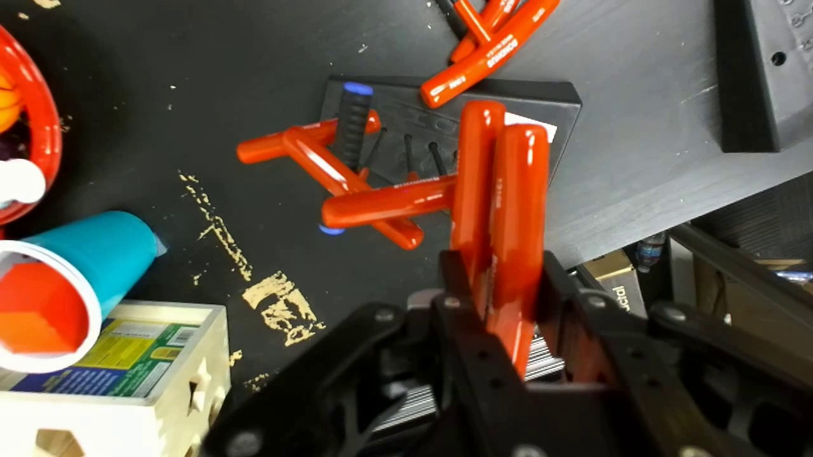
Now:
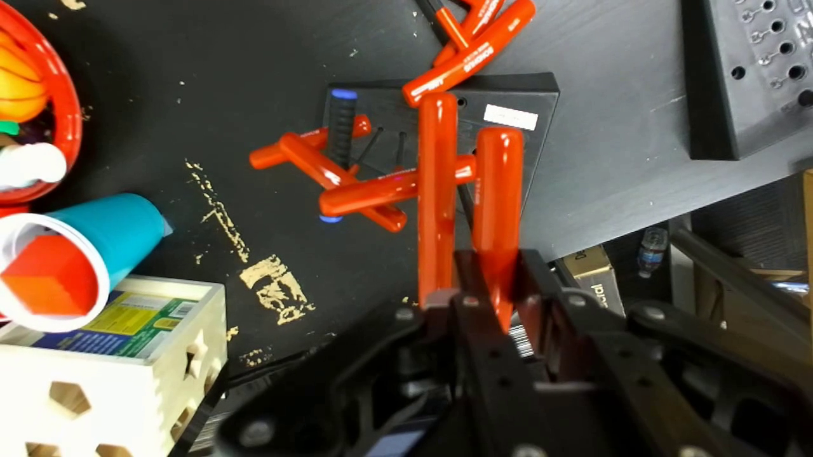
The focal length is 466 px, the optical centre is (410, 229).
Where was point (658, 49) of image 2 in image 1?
[688, 36]
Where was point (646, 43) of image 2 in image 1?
[676, 30]
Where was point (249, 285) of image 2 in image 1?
[253, 306]
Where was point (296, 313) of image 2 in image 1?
[305, 333]
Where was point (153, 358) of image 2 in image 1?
[154, 396]
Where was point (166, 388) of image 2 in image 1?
[169, 427]
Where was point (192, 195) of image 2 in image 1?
[187, 210]
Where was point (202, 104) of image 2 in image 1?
[196, 110]
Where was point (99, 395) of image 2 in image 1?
[93, 441]
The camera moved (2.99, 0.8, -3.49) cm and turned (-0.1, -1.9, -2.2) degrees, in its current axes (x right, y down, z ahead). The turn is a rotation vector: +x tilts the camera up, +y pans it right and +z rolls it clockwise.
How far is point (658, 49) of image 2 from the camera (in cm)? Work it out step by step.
Match in image 1: (688, 36)
Lens distortion: small
Corrected for the turn = (688, 36) rotated by (0.1, 1.9, 2.2) degrees = (717, 42)
Shift in x = 717 - 658 = 59 px
Pixels from centre = 717 - 410 = 307 px
Depth = (focal length * move right - pixels from centre * move ahead) / shift = (466 * 2.99 - 307 * (-3.49)) / 59 = (1393.34 - (-1071.43)) / 59 = 2464.77 / 59 = 41.8 cm
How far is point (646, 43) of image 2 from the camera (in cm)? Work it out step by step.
Match in image 1: (676, 30)
Lens distortion: small
Corrected for the turn = (676, 30) rotated by (0.1, 1.9, 2.2) degrees = (705, 36)
Shift in x = 705 - 646 = 59 px
Pixels from centre = 705 - 410 = 295 px
Depth = (focal length * move right - pixels from centre * move ahead) / shift = (466 * 2.99 - 295 * (-3.49)) / 59 = (1393.34 - (-1029.55)) / 59 = 2422.89 / 59 = 41.1 cm
